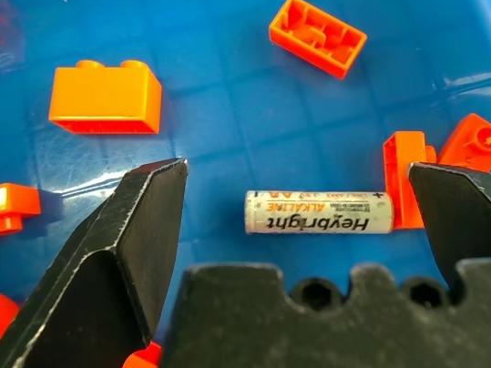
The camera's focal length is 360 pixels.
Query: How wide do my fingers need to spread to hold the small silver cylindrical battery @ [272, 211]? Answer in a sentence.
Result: The width across the small silver cylindrical battery @ [272, 211] works out to 0.013 m.
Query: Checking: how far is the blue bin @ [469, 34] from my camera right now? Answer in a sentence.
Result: Measured from the camera, the blue bin @ [469, 34] is 0.137 m away.
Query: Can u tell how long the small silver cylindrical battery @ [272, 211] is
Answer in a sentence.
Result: At its longest, the small silver cylindrical battery @ [272, 211] measures roughly 0.047 m.
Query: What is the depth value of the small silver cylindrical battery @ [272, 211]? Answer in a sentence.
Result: The scene depth at the small silver cylindrical battery @ [272, 211] is 0.114 m.
